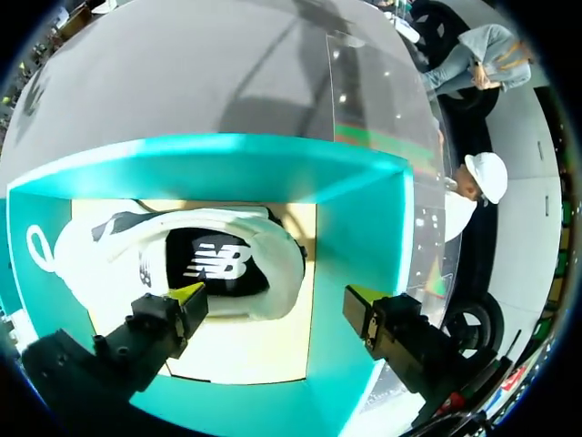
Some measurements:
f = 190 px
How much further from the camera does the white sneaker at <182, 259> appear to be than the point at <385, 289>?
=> Approximately 4.5 cm.
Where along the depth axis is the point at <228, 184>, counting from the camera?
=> Approximately 12.7 cm.
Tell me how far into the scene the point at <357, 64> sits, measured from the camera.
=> Approximately 23.3 cm.
